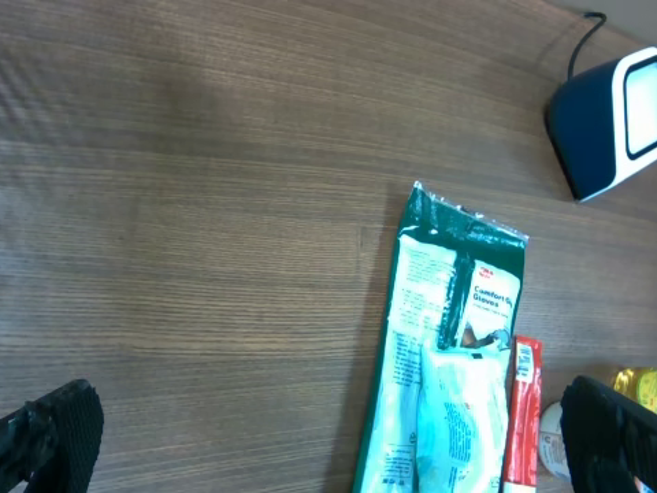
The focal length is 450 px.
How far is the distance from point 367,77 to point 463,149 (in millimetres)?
109

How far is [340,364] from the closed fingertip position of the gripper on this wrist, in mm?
241

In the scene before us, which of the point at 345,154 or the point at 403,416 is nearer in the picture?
the point at 403,416

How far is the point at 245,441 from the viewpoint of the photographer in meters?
0.297

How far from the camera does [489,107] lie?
0.425 metres

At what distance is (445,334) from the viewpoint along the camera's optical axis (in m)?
0.355

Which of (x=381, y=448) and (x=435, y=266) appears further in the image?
(x=435, y=266)

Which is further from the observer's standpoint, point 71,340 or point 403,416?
point 403,416

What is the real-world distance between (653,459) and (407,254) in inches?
11.34

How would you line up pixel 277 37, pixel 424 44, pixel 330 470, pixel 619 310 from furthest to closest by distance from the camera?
pixel 619 310 → pixel 424 44 → pixel 277 37 → pixel 330 470

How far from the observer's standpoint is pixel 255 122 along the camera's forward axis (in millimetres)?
333

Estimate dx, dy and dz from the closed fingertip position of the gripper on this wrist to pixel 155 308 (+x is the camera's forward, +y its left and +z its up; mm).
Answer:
(193, 112, -6)

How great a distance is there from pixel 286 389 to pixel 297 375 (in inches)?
0.47

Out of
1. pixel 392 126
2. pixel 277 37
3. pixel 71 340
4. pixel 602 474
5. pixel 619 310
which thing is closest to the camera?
pixel 602 474

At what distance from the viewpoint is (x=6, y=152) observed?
0.269 meters

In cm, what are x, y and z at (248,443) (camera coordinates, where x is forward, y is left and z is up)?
(29.7, 5.4, -13.2)

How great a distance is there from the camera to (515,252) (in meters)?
0.399

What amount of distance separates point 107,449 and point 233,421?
0.249 feet

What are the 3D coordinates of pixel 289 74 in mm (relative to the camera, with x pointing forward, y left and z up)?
(350, 31, 135)

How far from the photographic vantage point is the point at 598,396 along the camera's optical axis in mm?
80

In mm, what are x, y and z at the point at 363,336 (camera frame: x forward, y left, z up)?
(341, -27, -69)

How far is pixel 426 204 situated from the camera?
0.367 m

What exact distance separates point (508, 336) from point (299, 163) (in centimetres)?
23.0

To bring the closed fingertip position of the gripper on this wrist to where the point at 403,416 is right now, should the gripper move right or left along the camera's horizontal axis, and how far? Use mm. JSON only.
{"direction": "right", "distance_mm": 55}

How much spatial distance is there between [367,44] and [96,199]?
0.827ft

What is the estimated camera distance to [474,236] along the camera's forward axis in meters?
0.379

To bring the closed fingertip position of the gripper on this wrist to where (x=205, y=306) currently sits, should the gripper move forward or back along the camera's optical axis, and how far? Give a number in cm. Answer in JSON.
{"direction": "forward", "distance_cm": 20.5}
